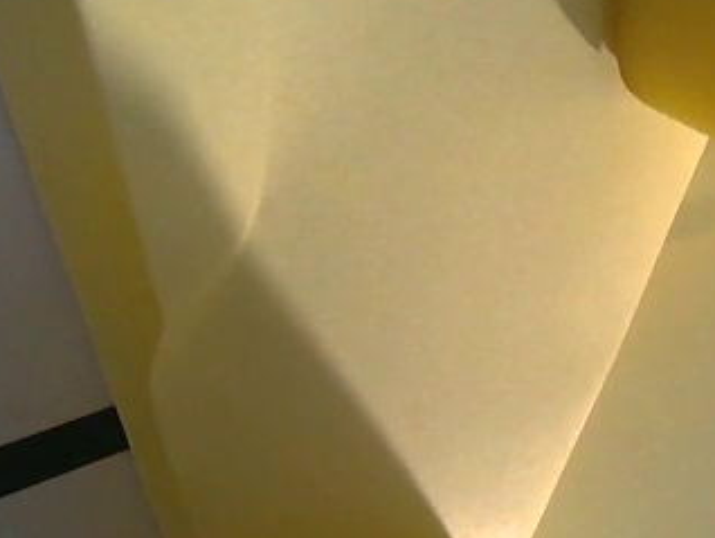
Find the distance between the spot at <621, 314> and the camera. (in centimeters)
9.9
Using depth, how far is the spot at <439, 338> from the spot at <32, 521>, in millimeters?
40
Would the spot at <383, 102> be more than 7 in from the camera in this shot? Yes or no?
No.
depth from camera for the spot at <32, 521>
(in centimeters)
7.5
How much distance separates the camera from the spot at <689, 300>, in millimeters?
103
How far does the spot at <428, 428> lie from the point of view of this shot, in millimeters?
90
